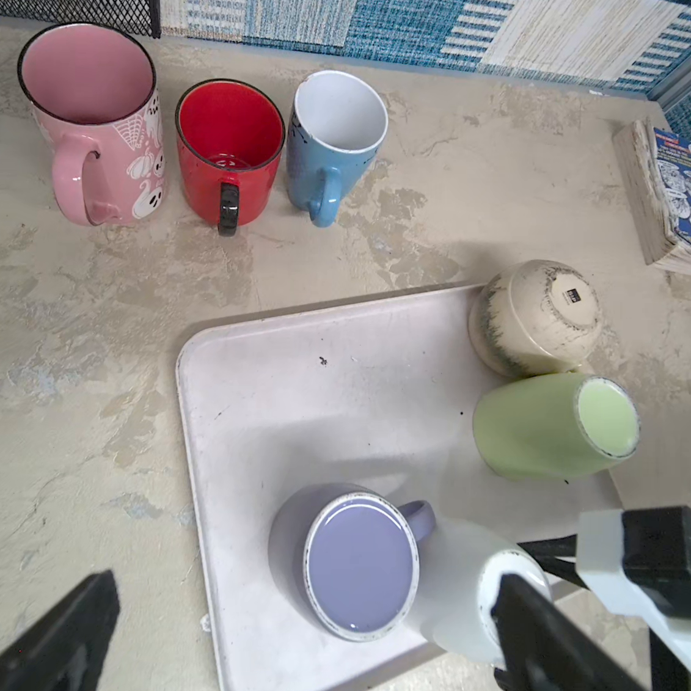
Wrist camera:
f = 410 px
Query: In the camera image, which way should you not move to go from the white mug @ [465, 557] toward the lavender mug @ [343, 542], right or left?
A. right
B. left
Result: A
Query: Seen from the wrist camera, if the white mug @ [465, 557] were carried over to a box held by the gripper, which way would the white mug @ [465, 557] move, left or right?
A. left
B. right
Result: A
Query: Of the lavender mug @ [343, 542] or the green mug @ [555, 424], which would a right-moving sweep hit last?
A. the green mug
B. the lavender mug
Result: A
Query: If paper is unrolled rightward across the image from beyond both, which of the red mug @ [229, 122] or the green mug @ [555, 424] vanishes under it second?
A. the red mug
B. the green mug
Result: B
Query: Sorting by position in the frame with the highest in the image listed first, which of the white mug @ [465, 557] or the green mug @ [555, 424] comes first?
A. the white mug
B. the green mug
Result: B
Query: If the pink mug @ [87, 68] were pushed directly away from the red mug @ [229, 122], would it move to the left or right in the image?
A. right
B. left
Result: B
